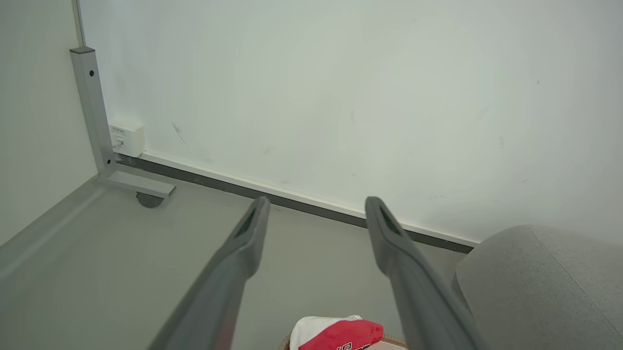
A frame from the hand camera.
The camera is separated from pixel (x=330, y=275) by 65.1 centimetres.
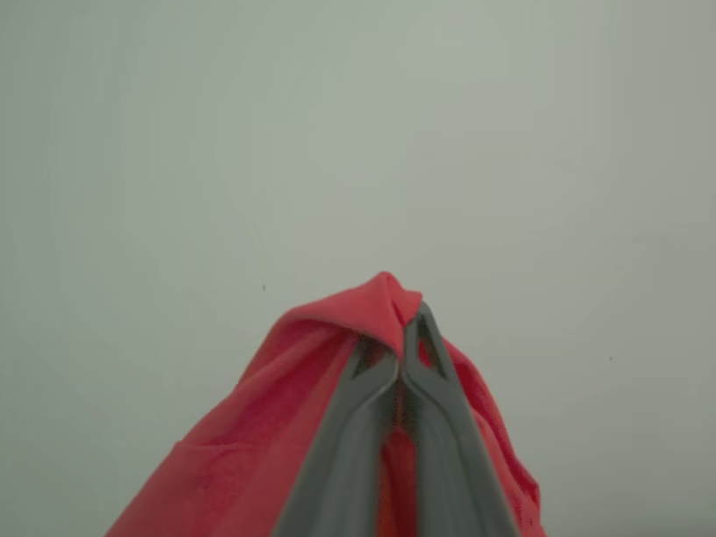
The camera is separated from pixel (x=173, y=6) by 50.9 centimetres.
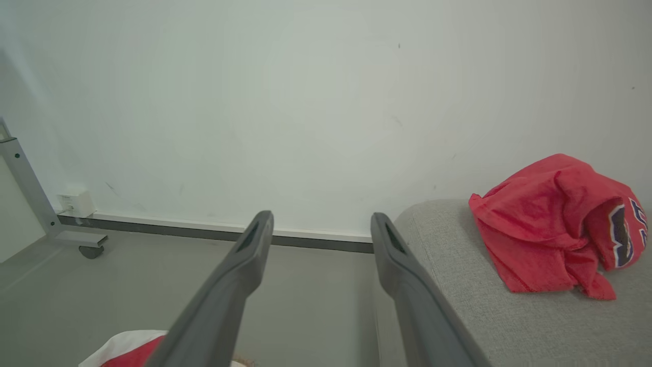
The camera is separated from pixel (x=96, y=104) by 66.7 centimetres.
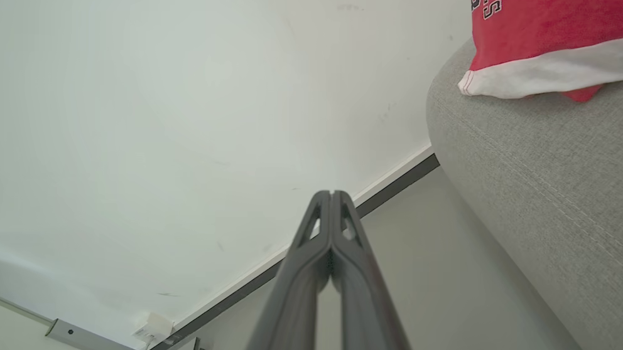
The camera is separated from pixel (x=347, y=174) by 74.9 centimetres.
